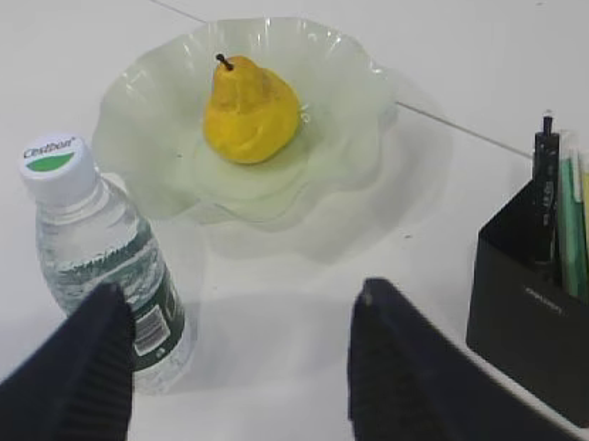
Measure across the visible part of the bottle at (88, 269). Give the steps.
True size ~ 5.8 cm
Edges: (49, 287), (157, 240)
Size in the image = sqrt((157 - 49)**2 + (287 - 240)**2) = 118 px
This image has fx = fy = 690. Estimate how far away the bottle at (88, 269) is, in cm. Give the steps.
Depth = focal length * true size / size in the image = 690 * 5.8 / 118 = 33.9 cm
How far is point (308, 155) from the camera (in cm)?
53.1
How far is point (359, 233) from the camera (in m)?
0.47
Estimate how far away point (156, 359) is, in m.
0.39
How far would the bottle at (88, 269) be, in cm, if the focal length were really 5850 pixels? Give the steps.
Depth = focal length * true size / size in the image = 5850 * 5.8 / 118 = 287.5 cm
